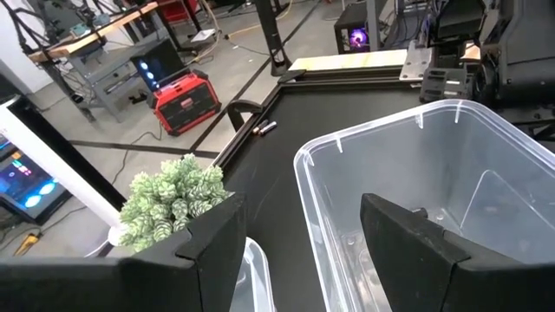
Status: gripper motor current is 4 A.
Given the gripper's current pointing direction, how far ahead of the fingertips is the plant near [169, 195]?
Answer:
20.6 centimetres more.
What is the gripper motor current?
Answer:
4 A.
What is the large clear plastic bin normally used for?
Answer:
It is normally used for storing or carrying things.
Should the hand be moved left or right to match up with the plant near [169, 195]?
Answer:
I'm going with left.
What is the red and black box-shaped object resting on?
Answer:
The grey floor.
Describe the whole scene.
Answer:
A dark gripper reaches over a black work surface holding a large clear plastic bin, with a green plant beside it. Behind it is a cluttered workshop or lab with a grey floor, a workbench, screens, cables and a red and black box-shaped device.
